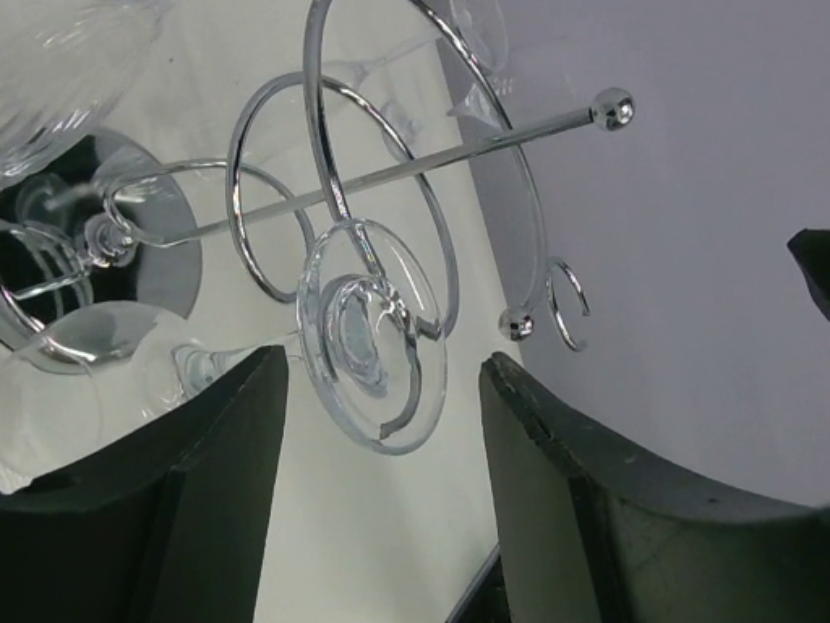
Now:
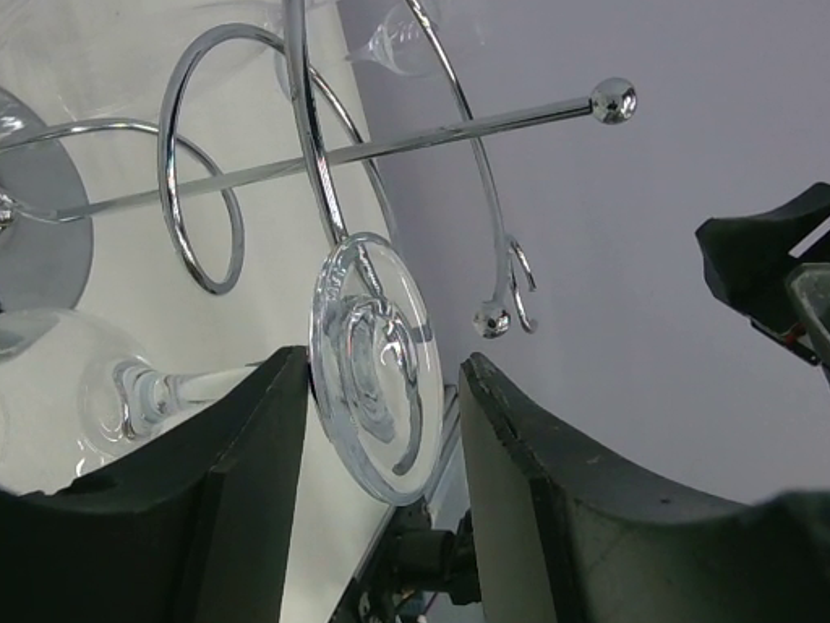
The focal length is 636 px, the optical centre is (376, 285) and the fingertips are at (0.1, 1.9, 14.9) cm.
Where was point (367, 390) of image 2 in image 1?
[358, 358]
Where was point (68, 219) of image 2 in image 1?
[175, 244]
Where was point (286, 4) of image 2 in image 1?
[311, 44]
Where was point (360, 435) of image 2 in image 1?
[347, 401]
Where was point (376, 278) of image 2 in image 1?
[377, 259]
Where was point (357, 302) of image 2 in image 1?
[349, 280]
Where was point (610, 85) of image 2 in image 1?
[607, 94]
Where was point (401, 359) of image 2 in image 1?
[399, 326]
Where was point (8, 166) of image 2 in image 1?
[138, 205]
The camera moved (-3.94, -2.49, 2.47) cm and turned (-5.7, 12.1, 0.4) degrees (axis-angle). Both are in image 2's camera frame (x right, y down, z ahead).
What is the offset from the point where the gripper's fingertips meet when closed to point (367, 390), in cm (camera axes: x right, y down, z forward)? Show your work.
Match in image 1: (358, 358)
Lens distortion: small
With the camera's turn undone = (358, 358) rotated by (5.7, -12.1, -0.4) degrees = (221, 296)
Shift in x = 221 − 367 = -146 px
Pixels from centre = 221 − 376 = -155 px
Depth = (focal length × move right − pixels from centre × move ahead) ÷ shift = (636 × (-3.94) − (-155) × 2.47) ÷ (-146) = (-2505.84 − (-382.85)) ÷ (-146) = -2122.99 ÷ (-146) = 14.5 cm
Right of the camera = (x − centre x) × depth ÷ focal length = (367 − 376) × 14.5 ÷ 636 = -0.2 cm
Down from the camera = (y − centre y) × depth ÷ focal length = (390 − 285) × 14.5 ÷ 636 = 2.4 cm
From the fingertips = (right, down, depth) − fingertips = (-0.2, 2.4, 14.5) − (0.1, 1.9, 14.9) = (-0.3, 0.5, -0.4) cm
Between the fingers? yes
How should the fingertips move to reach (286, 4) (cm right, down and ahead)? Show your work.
Match in image 1: (311, 44)
Lens distortion: small
With the camera's turn undone = (311, 44) rotated by (5.7, -12.1, -0.4) degrees = (162, -44)
Shift in x = 162 − 286 = -124 px
Pixels from centre = 162 − 376 = -214 px
Depth = (focal length × move right − pixels from centre × move ahead) ÷ shift = (636 × (-3.94) − (-214) × 2.47) ÷ (-124) = (-2505.84 − (-528.58)) ÷ (-124) = -1977.26 ÷ (-124) = 15.9 cm
Right of the camera = (x − centre x) × depth ÷ focal length = (286 − 376) × 15.9 ÷ 636 = -2.2 cm
Down from the camera = (y − centre y) × depth ÷ focal length = (4 − 285) × 15.9 ÷ 636 = -7.0 cm
From the fingertips = (right, down, depth) − fingertips = (-2.2, -7.0, 15.9) − (0.1, 1.9, 14.9) = (-2.3, -8.9, 1.0) cm
Between the fingers? no
